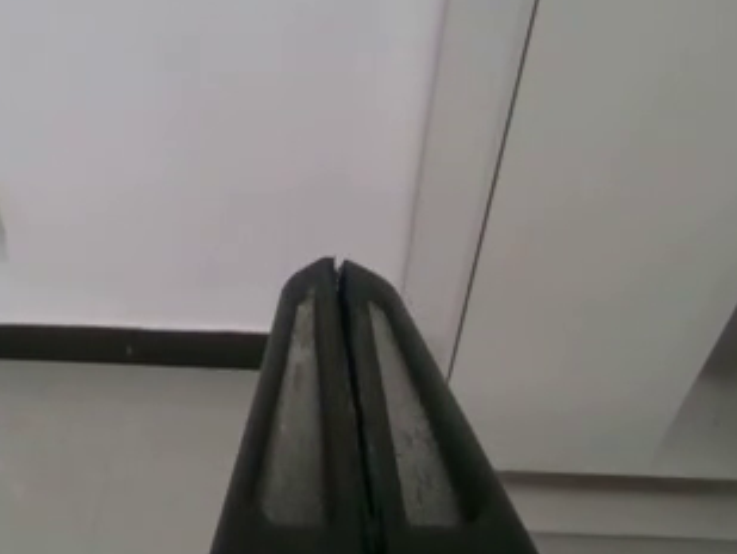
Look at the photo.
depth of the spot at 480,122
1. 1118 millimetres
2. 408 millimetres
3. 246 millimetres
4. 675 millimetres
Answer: 4
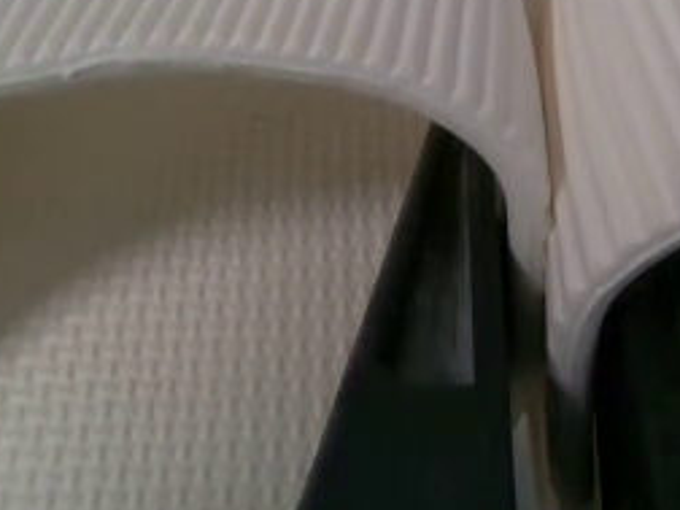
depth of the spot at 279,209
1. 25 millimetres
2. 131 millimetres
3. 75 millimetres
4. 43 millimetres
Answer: 2
